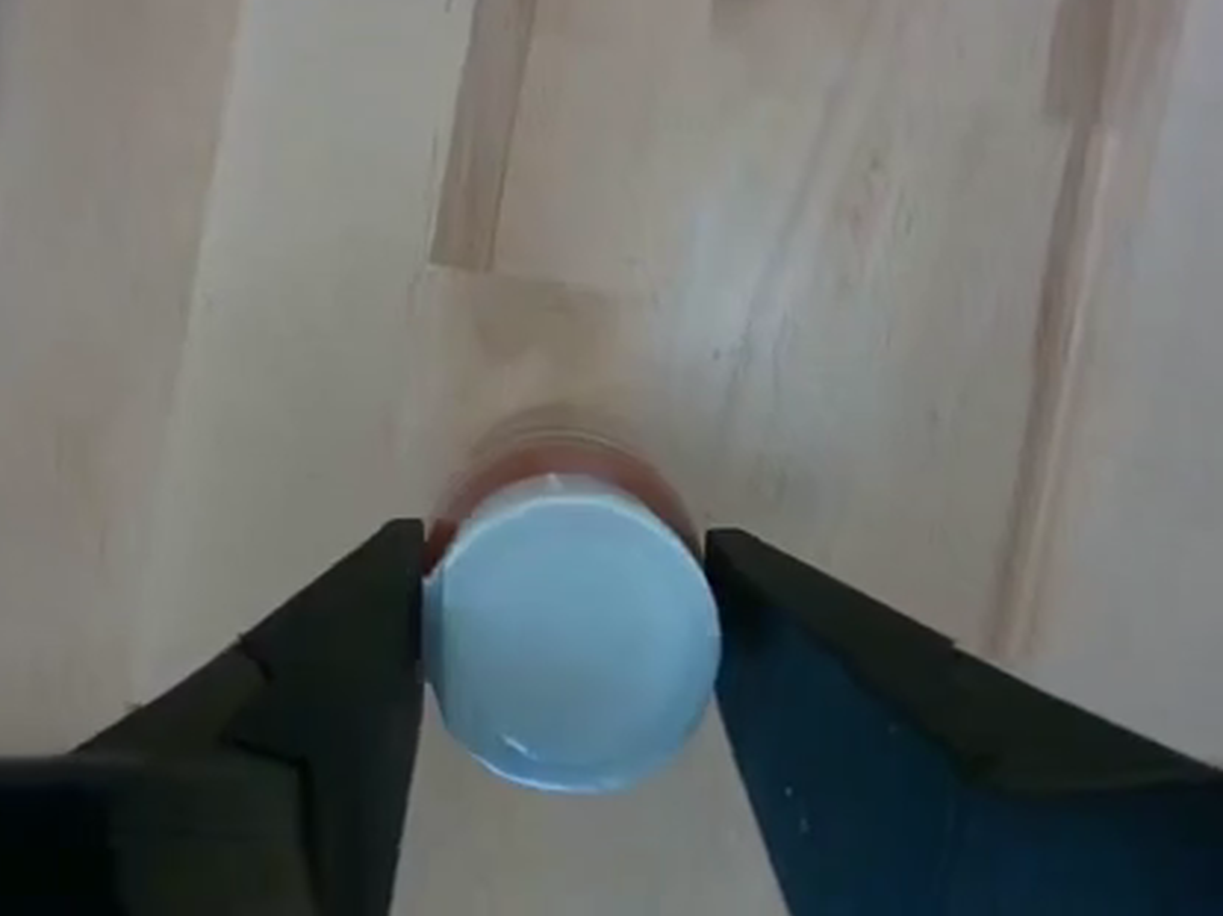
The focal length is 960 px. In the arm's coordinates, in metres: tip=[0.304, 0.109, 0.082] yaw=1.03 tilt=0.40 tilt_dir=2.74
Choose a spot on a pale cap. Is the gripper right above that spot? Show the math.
Pale cap: at (567, 646)
Going straight down, the gripper lands at: (568, 564)
Error right in the picture ≈ -0.001 m
Error up in the picture ≈ -0.005 m
Picture right, in the arm's axes = (cos(yaw), sin(yaw)) = (cos(1.03), sin(1.03)) = (0.515, 0.857)
Picture up, in the arm's axes = (-sin(yaw), cos(yaw)) = (-0.857, 0.515)
Move = error right · picture right + error up · picture up = -0.001 · (0.515, 0.857) + (-0.005) · (-0.857, 0.515) = (0.004, -0.003) m
New position = tip + move = (0.304, 0.109) + (0.004, -0.003) = (0.308, 0.106) m
Distance to move = √(0.004² + (-0.003)²) = 0.005 m
Lined up (within 0.02 m)? 0.005 < 0.02, so yes
